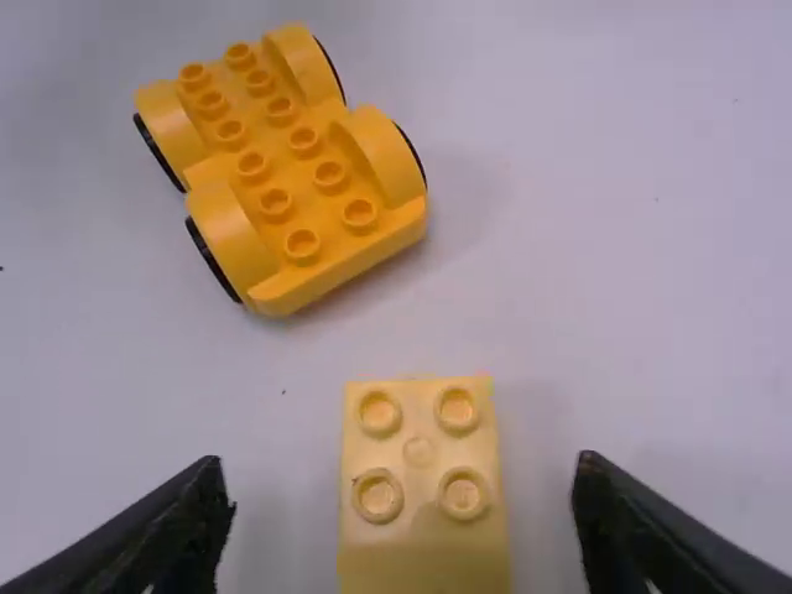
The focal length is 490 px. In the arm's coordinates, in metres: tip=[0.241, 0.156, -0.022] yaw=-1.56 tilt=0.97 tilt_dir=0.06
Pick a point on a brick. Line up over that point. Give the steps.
Brick: at (423, 484)
Going straight down, the gripper lands at: (401, 480)
Error right in the picture ≈ 0.005 m
Error up in the picture ≈ -0.002 m
Picture right, in the arm's axes = (cos(yaw), sin(yaw)) = (cos(-1.56), sin(-1.56)) = (0.011, -1.000)
Picture up, in the arm's axes = (-sin(yaw), cos(yaw)) = (1.000, 0.011)
Move = error right × picture right + error up × picture up = 0.005 × (0.011, -1.000) + (-0.002) × (1.000, 0.011) = (-0.002, -0.005) m
Goal = tip + move = (0.241, 0.156) + (-0.002, -0.005) = (0.239, 0.151) m
Distance to move = √((-0.002)² + (-0.005)²) = 0.005 m
Lined up already (within 0.02 m)? 0.005 < 0.02, so yes
